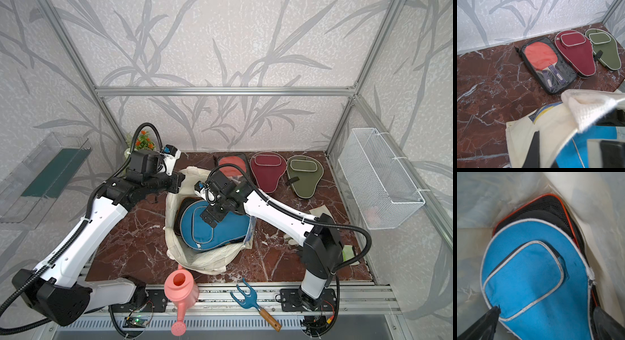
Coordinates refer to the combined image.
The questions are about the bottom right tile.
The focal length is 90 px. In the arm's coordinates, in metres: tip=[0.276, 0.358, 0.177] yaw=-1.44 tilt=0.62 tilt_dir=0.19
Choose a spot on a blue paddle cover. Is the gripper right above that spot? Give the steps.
Blue paddle cover: at (537, 273)
Going straight down, the gripper lands at: (547, 297)
Error right in the image ~ -0.015 m
Error up in the image ~ 0.034 m
Image right, in the arm's axes = (cos(yaw), sin(yaw)) = (cos(-1.44), sin(-1.44)) = (0.130, -0.991)
Image up, in the arm's axes = (-sin(yaw), cos(yaw)) = (0.991, 0.130)
Move = error right * image right + error up * image up = -0.015 * (0.130, -0.991) + 0.034 * (0.991, 0.130) = (0.032, 0.019) m
New position = tip + move = (0.276, 0.358) + (0.032, 0.019) = (0.308, 0.377) m
Distance to move = sqrt(0.032**2 + 0.019**2) = 0.037 m
Lined up (within 0.02 m)? 0.037 >= 0.02, so no
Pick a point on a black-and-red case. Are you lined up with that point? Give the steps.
Black-and-red case: at (545, 208)
Going straight down, the gripper lands at: (547, 297)
Error right in the image ~ -0.003 m
Error up in the image ~ 0.131 m
Image right, in the arm's axes = (cos(yaw), sin(yaw)) = (cos(-1.44), sin(-1.44)) = (0.130, -0.991)
Image up, in the arm's axes = (-sin(yaw), cos(yaw)) = (0.991, 0.130)
Move = error right * image right + error up * image up = -0.003 * (0.130, -0.991) + 0.131 * (0.991, 0.130) = (0.129, 0.020) m
New position = tip + move = (0.276, 0.358) + (0.129, 0.020) = (0.405, 0.378) m
Distance to move = sqrt(0.129**2 + 0.020**2) = 0.131 m
Lined up (within 0.02 m)? 0.131 >= 0.02, so no
